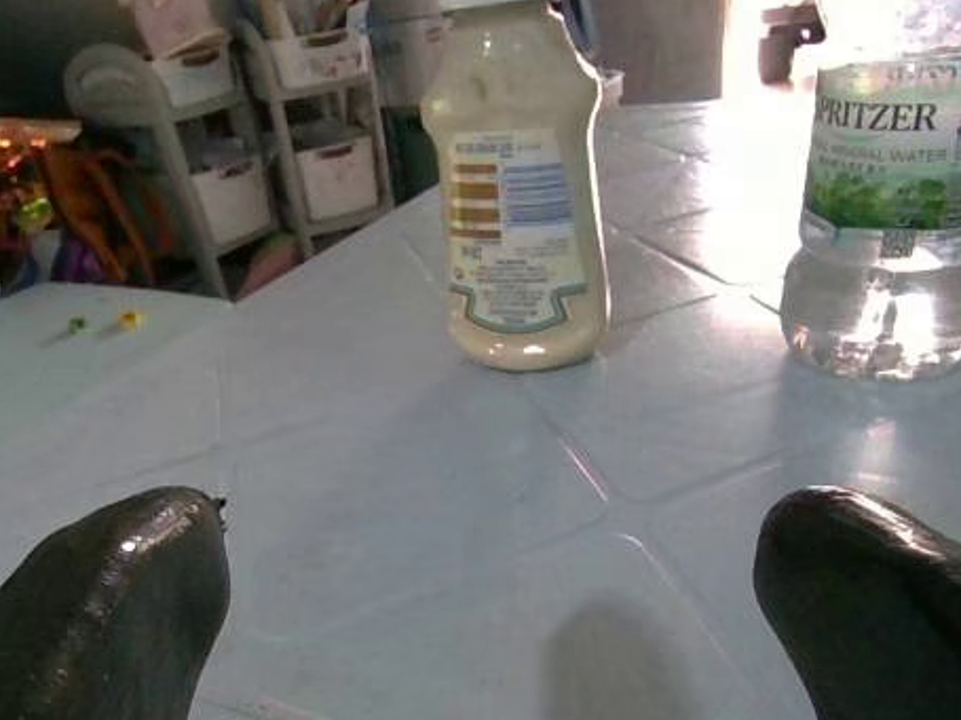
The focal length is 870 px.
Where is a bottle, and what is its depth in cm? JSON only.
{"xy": [512, 102], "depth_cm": 27.1}
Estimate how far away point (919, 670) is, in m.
0.07
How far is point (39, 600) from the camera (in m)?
0.07
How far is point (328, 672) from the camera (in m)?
0.20
